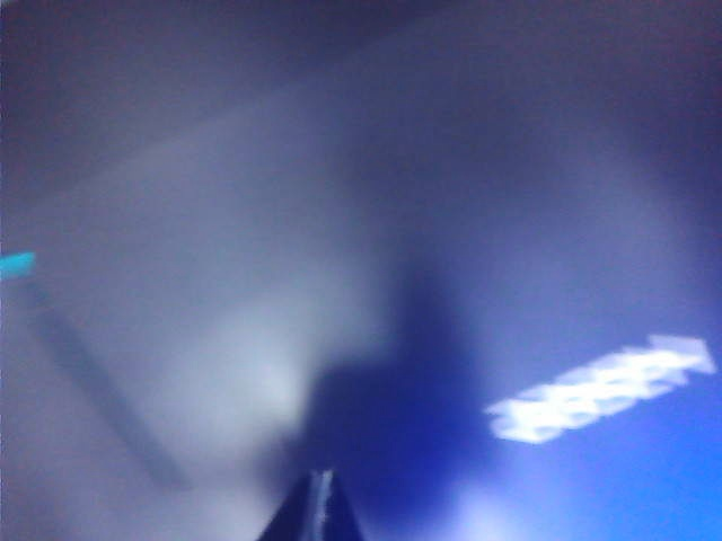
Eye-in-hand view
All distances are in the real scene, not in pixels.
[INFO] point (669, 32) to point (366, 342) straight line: 4.5 inches
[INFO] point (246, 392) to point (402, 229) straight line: 2.4 inches
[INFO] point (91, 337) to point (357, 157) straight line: 3.5 inches
